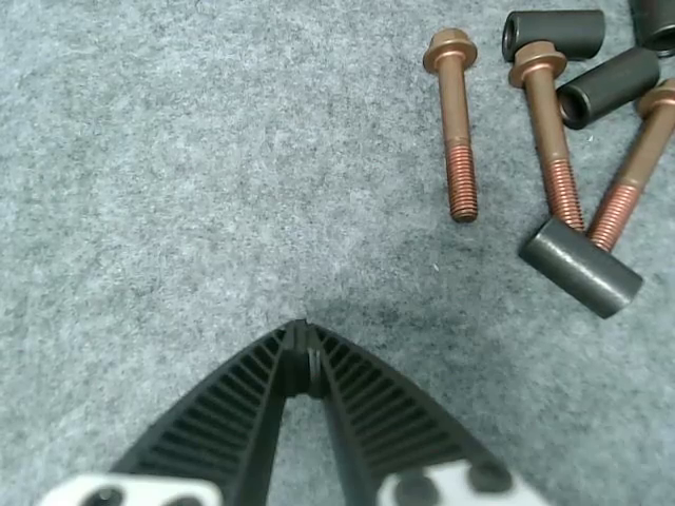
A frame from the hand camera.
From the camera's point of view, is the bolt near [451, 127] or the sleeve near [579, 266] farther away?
The bolt
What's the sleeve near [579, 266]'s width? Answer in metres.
Roughly 0.017 metres
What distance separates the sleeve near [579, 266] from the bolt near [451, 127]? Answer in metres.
Roughly 0.066 metres
